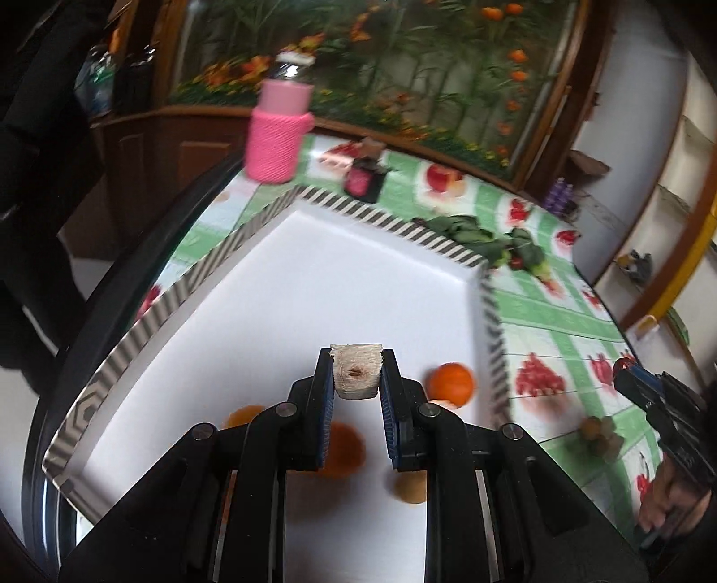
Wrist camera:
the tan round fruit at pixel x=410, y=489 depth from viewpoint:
11.4 cm
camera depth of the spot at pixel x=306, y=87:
28.4 cm
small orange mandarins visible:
Yep
